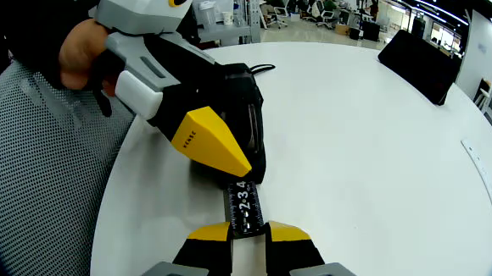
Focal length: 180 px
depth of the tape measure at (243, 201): 12.1cm
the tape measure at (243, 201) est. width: 2.2cm
